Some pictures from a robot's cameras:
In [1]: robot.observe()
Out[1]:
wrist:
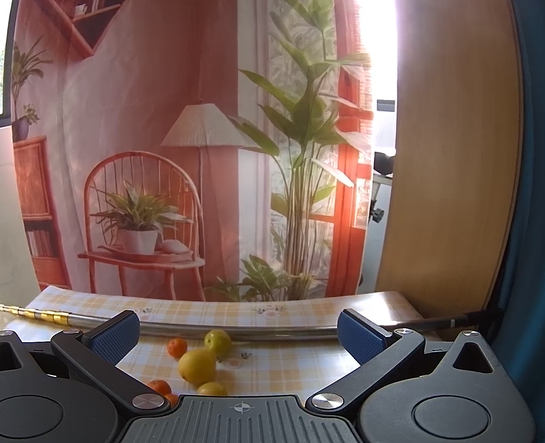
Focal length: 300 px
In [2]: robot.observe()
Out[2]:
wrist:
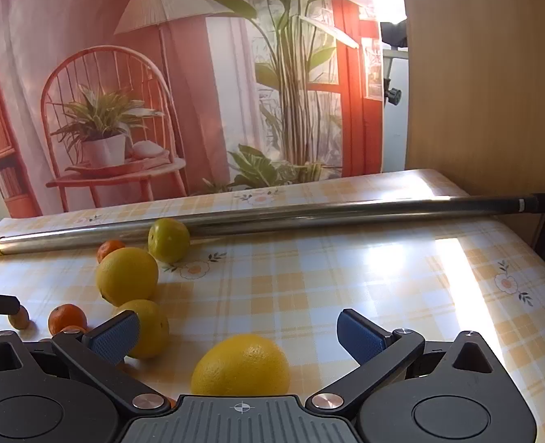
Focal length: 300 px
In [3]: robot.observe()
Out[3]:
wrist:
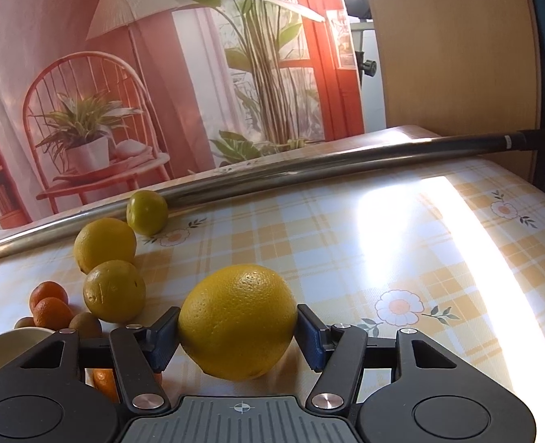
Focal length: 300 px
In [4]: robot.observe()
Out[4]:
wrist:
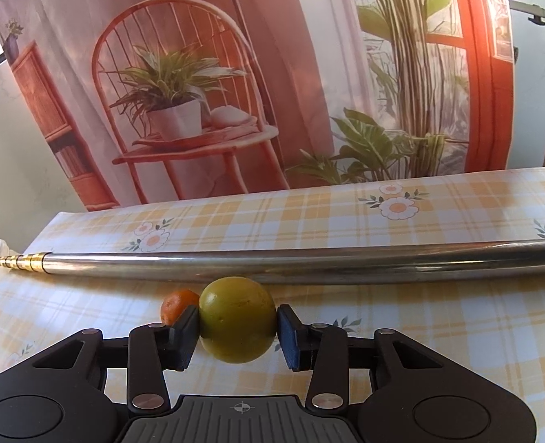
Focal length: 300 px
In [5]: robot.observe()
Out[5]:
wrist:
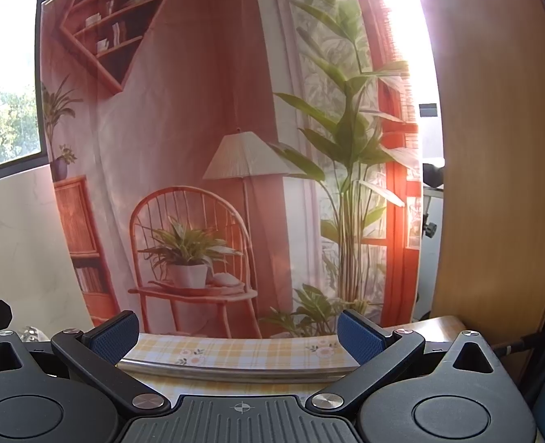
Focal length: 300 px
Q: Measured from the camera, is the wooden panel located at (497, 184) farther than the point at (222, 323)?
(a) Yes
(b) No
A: b
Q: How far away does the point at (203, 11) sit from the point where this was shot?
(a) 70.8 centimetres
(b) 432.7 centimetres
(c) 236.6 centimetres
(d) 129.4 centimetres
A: a
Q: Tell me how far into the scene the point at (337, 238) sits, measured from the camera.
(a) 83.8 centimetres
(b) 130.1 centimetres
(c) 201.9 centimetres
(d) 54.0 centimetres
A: a
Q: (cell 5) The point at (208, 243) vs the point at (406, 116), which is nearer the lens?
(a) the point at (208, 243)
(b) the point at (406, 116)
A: b
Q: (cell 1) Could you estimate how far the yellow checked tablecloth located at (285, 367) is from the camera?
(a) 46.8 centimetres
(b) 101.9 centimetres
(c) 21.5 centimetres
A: a
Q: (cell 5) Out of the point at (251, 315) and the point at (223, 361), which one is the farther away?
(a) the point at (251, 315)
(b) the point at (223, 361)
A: a
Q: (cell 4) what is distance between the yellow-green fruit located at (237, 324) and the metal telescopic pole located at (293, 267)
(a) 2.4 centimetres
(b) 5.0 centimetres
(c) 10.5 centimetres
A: c
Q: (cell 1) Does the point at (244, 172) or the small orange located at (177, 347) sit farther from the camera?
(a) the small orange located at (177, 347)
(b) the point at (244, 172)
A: b
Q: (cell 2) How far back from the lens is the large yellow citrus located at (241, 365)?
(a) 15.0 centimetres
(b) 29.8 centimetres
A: a
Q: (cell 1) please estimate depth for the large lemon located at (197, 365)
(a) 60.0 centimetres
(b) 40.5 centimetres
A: b
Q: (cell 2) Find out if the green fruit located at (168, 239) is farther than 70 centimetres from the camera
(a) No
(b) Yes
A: a
